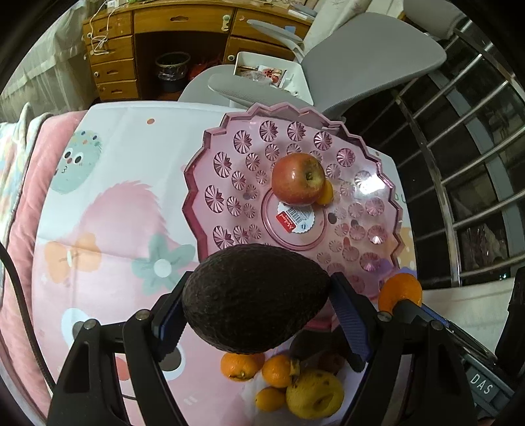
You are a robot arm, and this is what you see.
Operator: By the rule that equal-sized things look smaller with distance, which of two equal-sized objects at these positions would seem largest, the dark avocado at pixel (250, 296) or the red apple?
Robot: the dark avocado
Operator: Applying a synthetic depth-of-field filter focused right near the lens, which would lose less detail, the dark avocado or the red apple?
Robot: the dark avocado
